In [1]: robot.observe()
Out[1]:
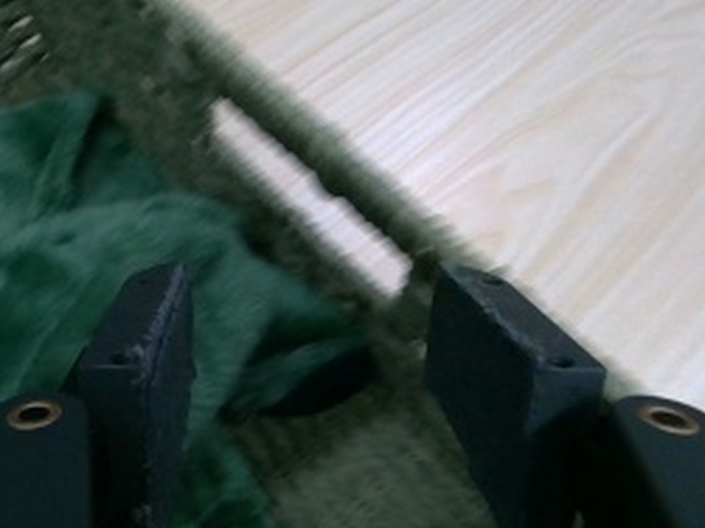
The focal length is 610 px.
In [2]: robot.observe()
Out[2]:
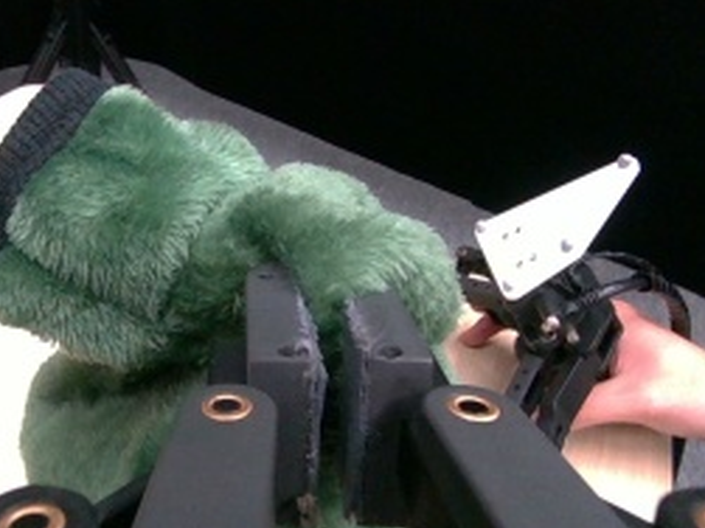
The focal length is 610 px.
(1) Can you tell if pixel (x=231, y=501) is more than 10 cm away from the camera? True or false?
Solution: false
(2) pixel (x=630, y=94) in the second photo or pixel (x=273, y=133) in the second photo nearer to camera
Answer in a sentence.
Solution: Pixel (x=630, y=94) in the second photo is nearer the lens.
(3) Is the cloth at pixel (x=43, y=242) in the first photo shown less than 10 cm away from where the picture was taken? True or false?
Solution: false
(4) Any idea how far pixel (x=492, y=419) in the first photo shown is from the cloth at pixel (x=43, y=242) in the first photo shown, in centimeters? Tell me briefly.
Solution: Best guess: 15.2 cm.
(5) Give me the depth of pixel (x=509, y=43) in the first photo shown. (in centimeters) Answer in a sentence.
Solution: It's 33.9 cm away.
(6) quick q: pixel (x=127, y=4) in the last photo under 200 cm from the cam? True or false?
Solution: true
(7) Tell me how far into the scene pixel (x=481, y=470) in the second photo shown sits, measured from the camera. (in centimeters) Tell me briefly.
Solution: Somewhere near 6.4 cm.
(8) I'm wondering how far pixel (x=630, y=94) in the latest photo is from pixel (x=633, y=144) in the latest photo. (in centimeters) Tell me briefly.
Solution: 10.3 cm
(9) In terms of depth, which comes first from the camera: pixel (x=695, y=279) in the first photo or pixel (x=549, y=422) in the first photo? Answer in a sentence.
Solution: The nearer one is pixel (x=549, y=422) in the first photo.
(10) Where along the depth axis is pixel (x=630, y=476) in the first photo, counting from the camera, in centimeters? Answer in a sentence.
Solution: Pixel (x=630, y=476) in the first photo sits about 6.6 cm away.
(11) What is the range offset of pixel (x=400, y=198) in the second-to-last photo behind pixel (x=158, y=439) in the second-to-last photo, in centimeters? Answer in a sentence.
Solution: It's 6.9 cm farther away.
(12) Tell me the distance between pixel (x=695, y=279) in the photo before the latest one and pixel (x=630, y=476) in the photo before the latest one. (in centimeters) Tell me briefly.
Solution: About 24.5 cm.
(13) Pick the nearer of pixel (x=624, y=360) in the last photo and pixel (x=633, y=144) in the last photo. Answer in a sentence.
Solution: Pixel (x=624, y=360) in the last photo is closer.
